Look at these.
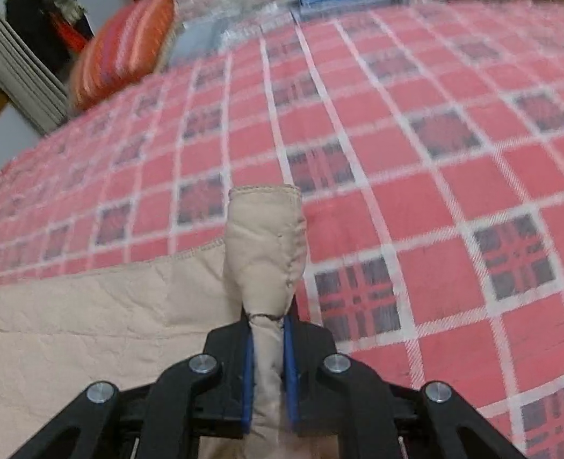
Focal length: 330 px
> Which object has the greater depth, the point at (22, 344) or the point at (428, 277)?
the point at (22, 344)
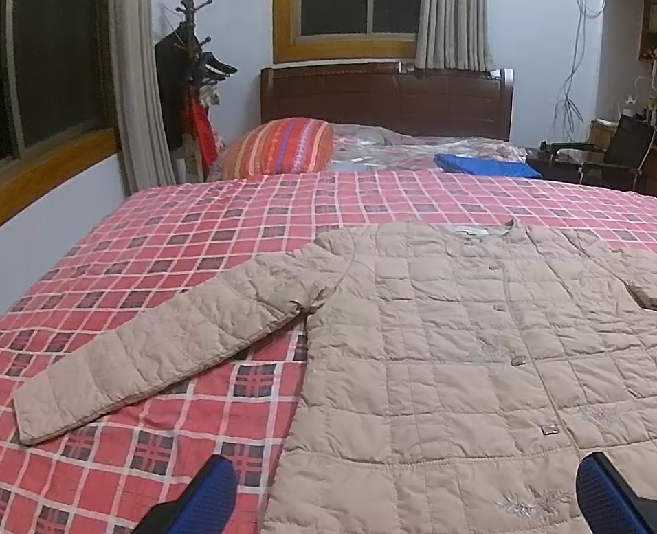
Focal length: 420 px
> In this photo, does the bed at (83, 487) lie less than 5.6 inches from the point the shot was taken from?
nope
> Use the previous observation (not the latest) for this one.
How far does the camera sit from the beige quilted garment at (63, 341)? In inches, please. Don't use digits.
eight inches
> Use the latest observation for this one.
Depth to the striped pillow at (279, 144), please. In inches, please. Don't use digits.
seventy-one inches
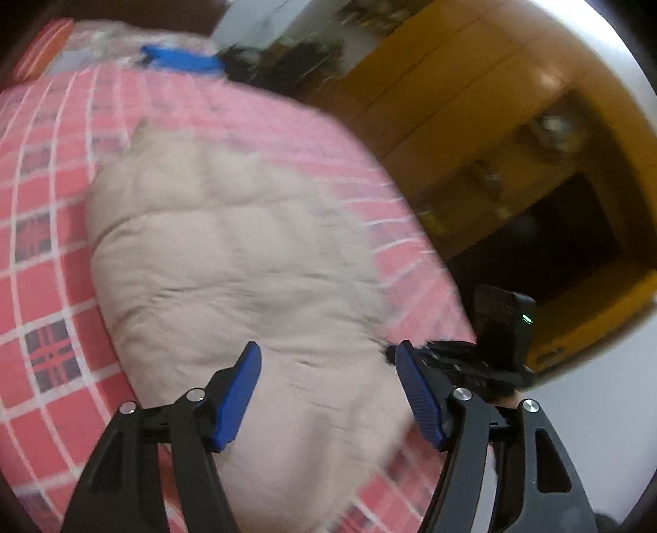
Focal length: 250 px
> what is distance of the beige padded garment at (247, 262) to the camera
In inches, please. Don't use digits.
nine inches
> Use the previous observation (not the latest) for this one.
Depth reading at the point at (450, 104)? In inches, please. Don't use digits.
one hundred ten inches
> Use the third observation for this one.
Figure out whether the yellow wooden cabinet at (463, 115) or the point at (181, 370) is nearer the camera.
the point at (181, 370)
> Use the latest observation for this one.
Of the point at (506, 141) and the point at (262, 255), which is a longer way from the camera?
the point at (506, 141)
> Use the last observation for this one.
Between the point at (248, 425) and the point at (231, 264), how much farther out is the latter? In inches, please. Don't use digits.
two inches
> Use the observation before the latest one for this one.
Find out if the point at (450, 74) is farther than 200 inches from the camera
nope
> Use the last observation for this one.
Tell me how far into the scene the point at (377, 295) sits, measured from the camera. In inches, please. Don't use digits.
thirteen inches
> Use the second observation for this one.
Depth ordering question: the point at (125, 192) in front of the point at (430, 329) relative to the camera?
nope
